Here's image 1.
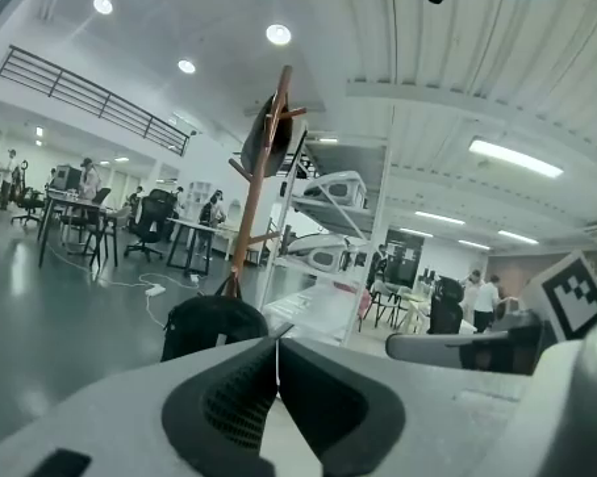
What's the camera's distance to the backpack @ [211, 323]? 1.5 feet
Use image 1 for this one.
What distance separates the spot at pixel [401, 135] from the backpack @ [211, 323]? 10.5 feet
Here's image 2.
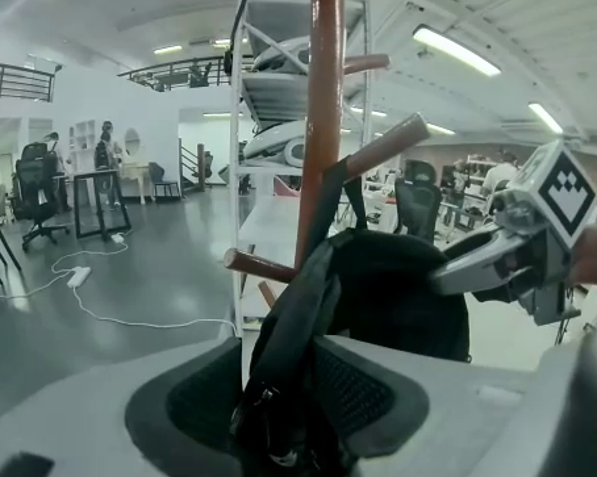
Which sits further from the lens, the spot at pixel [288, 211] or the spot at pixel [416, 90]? the spot at pixel [416, 90]
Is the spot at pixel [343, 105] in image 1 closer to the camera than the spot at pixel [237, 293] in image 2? no
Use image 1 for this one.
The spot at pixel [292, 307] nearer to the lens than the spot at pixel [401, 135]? yes
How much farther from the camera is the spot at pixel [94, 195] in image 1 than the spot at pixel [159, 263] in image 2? 2.5 feet
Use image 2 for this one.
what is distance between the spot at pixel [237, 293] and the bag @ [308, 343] 3.4 feet
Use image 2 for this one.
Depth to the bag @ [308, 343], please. 0.3 feet
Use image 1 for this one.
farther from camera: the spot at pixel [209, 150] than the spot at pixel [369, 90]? yes
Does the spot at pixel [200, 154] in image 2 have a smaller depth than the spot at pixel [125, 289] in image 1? no
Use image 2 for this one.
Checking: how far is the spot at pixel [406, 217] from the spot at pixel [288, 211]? 3.3 feet
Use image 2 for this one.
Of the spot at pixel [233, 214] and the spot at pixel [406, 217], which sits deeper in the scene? the spot at pixel [406, 217]
